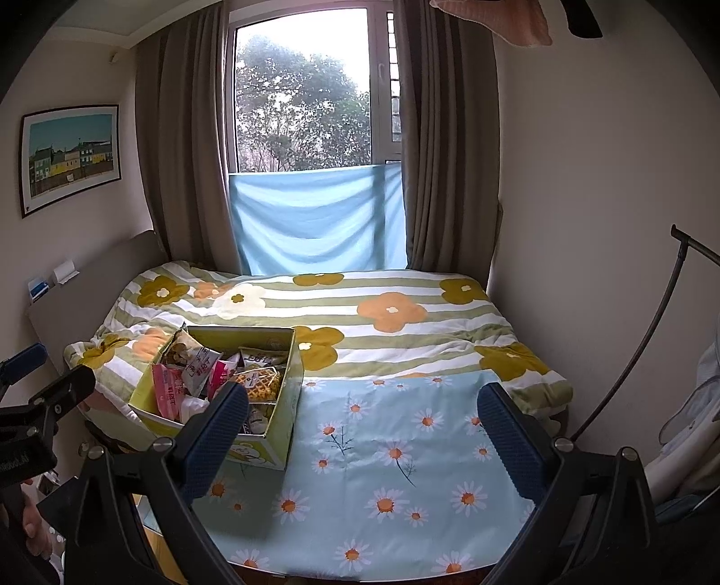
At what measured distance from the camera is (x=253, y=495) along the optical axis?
36.0 centimetres

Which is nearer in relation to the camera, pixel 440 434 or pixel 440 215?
pixel 440 434

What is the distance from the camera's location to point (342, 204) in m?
1.586

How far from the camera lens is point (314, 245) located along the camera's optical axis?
5.607 feet

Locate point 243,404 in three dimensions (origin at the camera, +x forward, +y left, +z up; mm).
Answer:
(106, 50, -41)

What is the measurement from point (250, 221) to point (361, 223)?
712 mm

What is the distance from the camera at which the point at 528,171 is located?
0.963 metres

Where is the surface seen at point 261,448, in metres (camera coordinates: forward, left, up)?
(0.359, 0.147, -0.209)

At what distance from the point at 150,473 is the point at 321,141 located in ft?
5.683

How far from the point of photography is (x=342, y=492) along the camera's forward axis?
0.376 m

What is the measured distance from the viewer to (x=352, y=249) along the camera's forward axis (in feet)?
5.660

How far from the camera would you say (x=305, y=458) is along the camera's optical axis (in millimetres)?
432

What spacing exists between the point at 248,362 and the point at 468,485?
473 mm

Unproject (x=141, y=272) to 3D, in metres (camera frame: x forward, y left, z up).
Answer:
(1.257, 1.303, 0.216)

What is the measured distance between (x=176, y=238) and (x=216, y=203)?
0.375m

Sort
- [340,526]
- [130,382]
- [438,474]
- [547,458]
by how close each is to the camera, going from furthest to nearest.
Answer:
[130,382] > [438,474] > [340,526] > [547,458]

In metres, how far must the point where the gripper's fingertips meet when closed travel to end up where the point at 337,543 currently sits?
0.347

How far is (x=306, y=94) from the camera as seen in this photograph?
1.261m

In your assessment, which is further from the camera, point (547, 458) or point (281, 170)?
point (281, 170)

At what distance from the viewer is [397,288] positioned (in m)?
1.337

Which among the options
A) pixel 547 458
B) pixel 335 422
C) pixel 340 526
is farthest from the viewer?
pixel 335 422

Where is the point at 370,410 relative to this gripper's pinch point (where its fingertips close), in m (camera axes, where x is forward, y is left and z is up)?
(0.402, -0.019, -0.167)

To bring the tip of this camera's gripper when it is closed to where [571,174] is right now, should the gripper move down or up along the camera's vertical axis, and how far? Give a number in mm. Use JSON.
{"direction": "up", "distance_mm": 520}

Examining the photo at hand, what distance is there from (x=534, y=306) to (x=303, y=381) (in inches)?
40.07

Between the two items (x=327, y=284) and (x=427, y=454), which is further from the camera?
(x=327, y=284)

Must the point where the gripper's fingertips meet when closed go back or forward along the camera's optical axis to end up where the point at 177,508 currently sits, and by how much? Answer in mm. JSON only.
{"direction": "back", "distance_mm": 88}

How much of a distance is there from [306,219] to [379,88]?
94.2 centimetres
